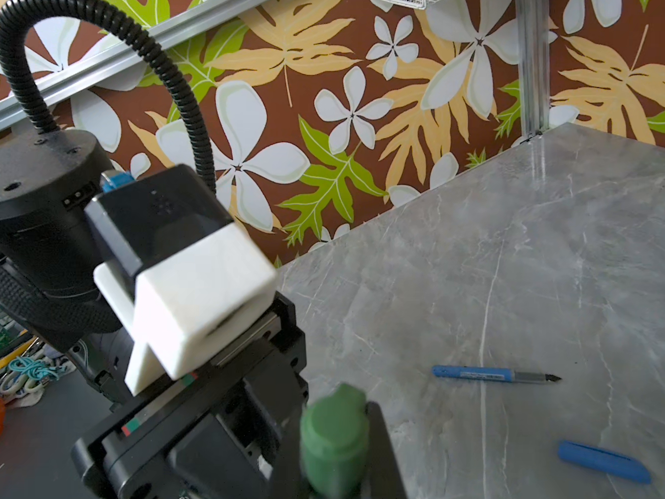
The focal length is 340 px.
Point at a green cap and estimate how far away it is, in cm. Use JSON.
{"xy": [335, 429], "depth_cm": 6.3}
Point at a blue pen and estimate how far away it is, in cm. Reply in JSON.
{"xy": [499, 375], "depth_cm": 35.4}
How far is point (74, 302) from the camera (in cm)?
16.1
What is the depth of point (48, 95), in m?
0.479
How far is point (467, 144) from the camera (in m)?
0.728
